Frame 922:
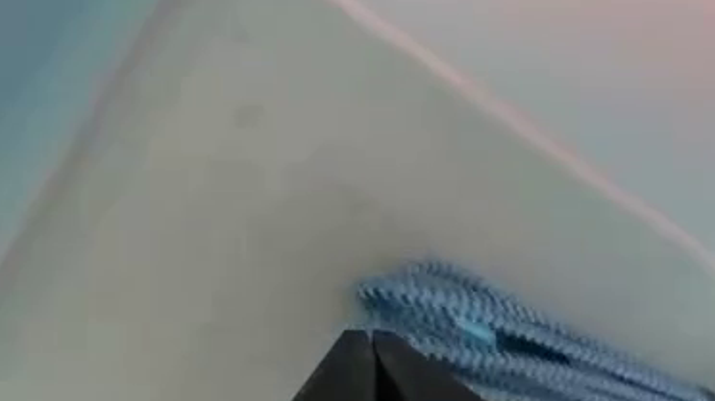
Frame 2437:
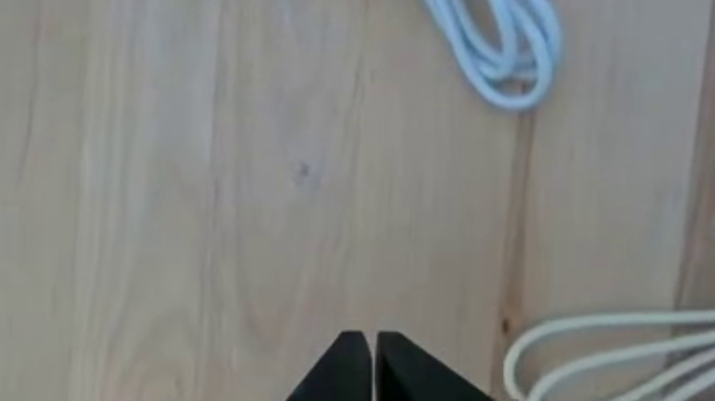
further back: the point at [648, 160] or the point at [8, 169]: point at [8, 169]
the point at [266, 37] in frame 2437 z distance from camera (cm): 19.7
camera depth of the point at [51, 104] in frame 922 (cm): 11.5
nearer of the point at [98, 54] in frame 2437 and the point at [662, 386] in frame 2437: point at [662, 386] in frame 2437
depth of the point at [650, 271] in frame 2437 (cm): 18.1
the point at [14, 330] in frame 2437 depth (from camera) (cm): 21.0
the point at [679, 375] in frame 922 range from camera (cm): 15.4
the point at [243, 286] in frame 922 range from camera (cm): 12.8
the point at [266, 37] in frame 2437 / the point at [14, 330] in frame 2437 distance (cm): 13.6
